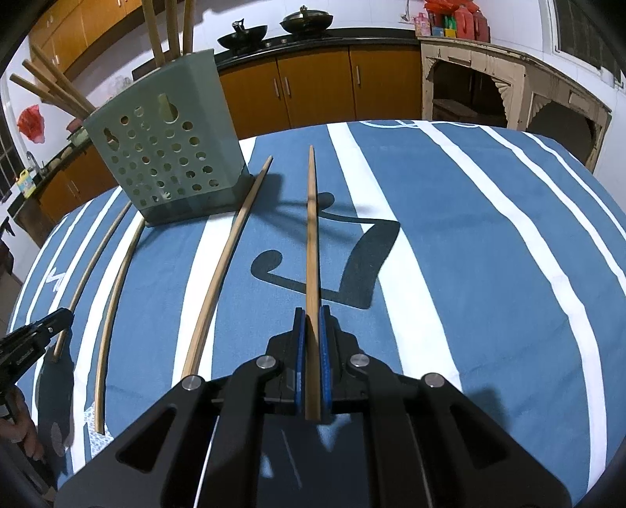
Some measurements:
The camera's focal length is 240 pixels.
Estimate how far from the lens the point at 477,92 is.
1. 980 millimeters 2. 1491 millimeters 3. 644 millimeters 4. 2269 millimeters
1

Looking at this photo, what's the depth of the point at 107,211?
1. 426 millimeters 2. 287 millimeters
2

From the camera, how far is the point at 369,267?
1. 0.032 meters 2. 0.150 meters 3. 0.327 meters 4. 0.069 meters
2

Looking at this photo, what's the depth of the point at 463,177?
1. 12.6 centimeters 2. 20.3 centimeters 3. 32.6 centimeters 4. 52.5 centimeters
2

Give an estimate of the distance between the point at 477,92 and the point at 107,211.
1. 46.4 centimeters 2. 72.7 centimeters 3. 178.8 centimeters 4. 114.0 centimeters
3

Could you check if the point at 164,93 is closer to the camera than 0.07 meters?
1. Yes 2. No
2

